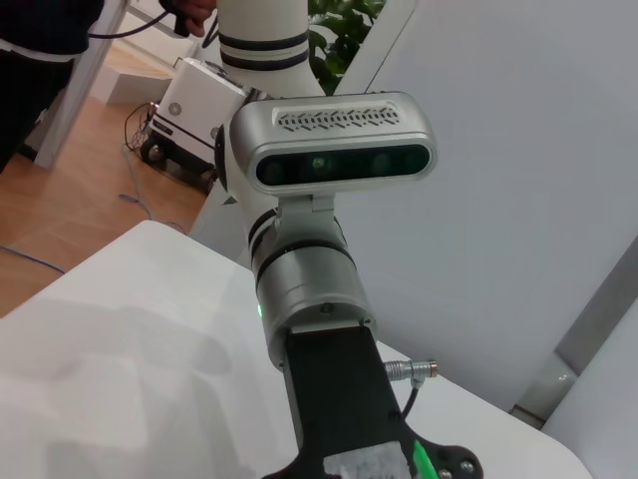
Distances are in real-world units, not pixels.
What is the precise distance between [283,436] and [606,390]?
1.526 ft

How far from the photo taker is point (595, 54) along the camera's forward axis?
2.157 ft

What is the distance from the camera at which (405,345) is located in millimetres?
745

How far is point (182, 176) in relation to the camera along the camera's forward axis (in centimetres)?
389.8

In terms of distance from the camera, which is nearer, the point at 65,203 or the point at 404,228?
the point at 404,228

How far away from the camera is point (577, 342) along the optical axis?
0.82 meters

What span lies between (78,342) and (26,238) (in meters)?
2.04

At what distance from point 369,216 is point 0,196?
2190 mm

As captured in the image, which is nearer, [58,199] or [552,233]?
[552,233]

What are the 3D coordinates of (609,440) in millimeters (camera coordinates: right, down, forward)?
(316, 223, 679)

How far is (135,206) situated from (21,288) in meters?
1.14

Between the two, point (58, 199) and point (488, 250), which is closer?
point (488, 250)

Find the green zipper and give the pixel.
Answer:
(424,462)

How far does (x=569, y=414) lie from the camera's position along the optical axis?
2.492ft

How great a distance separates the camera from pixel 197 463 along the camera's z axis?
0.37m

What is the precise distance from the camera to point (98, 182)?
307.3 cm

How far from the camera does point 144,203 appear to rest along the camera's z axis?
310.1cm

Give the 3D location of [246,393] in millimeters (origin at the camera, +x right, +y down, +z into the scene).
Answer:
(-60, 116, 461)
